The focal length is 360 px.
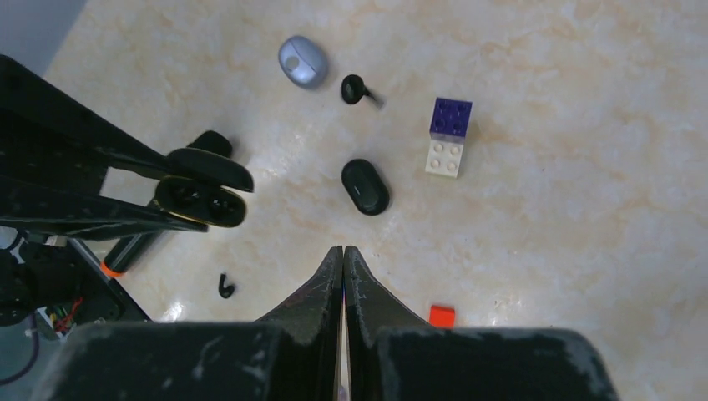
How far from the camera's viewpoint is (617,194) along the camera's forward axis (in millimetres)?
351

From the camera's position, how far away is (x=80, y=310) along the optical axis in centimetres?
50.6

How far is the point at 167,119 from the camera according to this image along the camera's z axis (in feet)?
1.593

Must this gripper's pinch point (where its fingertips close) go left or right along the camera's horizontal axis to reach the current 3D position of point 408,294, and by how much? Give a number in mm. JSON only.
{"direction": "right", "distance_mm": 64}

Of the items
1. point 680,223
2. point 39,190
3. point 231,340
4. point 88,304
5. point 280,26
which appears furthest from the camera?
point 88,304

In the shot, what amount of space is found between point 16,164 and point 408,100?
0.336 metres

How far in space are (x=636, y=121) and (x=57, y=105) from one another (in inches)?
18.00

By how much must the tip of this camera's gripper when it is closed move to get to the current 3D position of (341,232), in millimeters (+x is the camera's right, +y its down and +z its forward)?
(-10, 14, 272)

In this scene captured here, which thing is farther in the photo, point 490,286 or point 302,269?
point 302,269

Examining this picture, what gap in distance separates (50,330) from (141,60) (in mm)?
415

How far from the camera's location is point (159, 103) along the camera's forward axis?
48.9cm

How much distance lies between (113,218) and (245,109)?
28.7 centimetres

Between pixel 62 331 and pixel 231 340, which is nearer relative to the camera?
pixel 231 340

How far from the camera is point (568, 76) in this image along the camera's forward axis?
0.364m

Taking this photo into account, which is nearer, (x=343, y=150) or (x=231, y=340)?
(x=231, y=340)

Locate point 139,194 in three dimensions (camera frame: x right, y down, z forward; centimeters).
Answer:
(-29.8, -1.2, 49.6)

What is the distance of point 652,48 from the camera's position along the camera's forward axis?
0.345 metres

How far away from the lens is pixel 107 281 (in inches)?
19.95

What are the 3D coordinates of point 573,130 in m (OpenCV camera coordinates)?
(0.221, -0.073, 0.362)

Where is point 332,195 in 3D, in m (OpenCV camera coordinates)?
(-0.025, -0.008, 0.425)

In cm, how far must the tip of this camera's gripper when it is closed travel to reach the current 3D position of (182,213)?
11.5

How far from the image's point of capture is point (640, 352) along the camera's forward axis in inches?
13.55

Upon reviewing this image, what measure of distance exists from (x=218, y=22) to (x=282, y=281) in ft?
1.130

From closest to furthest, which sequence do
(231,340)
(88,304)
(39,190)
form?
(231,340)
(39,190)
(88,304)

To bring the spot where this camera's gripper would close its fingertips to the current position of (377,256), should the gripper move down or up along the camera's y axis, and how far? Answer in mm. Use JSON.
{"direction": "down", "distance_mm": 39}

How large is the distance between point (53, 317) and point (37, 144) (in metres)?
0.472

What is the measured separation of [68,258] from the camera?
510 millimetres
